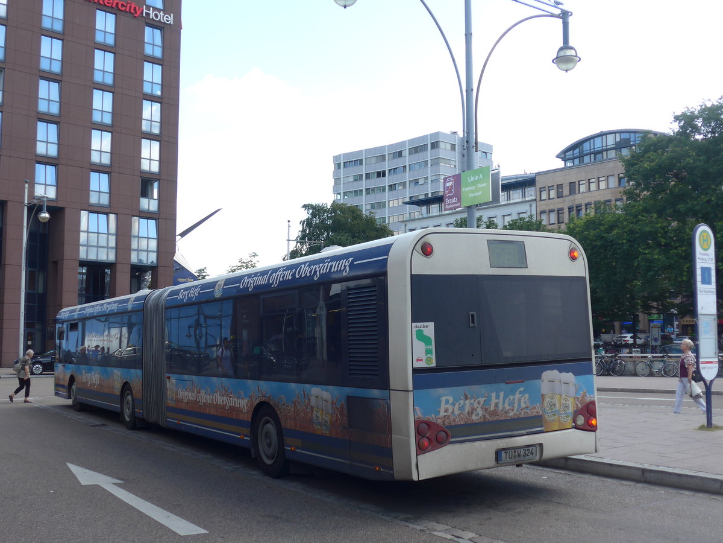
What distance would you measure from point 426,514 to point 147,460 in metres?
5.11

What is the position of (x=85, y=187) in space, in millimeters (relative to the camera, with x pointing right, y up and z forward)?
(-17822, 5434, 47094)

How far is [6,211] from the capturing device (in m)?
44.7

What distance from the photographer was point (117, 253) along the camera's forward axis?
48.3 m

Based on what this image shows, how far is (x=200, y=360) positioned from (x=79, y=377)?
26.6ft

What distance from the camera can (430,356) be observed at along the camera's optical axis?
688 centimetres

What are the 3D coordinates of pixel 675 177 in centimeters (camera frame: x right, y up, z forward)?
(1761, 530, 4091)

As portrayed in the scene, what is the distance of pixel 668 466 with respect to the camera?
8312 mm

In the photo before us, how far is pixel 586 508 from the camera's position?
23.1 ft

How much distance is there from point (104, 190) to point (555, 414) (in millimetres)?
45186

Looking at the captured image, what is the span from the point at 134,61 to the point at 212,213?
1208 centimetres

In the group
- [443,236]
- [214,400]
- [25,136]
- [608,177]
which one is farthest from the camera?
[608,177]

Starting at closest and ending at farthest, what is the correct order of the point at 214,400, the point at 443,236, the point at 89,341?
the point at 443,236 < the point at 214,400 < the point at 89,341

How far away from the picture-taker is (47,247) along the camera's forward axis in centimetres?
4866

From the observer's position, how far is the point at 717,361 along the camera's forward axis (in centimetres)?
1183

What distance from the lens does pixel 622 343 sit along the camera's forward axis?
5097 cm

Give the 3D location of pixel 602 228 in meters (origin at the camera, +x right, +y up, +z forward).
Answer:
(15.81, 2.79, 47.84)

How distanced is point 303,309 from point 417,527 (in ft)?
9.51

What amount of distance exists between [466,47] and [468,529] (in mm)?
10316

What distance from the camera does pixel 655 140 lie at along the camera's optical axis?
41562mm

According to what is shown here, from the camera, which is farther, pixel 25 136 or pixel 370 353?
pixel 25 136

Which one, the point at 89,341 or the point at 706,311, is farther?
the point at 89,341

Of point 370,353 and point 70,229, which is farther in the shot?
point 70,229
